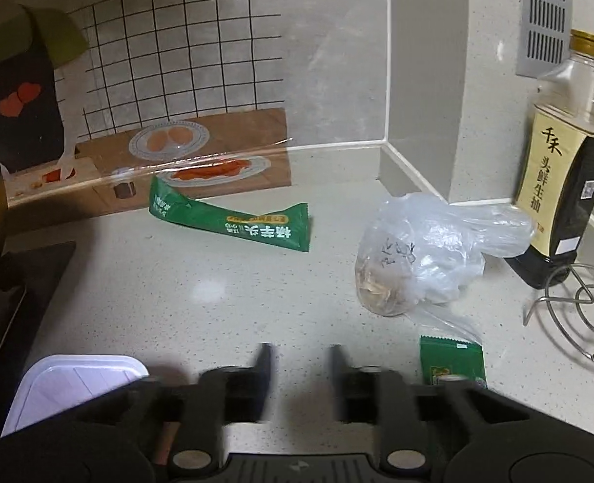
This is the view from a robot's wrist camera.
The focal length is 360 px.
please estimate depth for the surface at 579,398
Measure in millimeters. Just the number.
225
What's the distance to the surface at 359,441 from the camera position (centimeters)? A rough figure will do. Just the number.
23
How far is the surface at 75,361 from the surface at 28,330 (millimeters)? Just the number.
166
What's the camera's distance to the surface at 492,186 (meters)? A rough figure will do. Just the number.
0.37
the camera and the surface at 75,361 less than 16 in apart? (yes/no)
Yes
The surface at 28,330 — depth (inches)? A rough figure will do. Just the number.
12
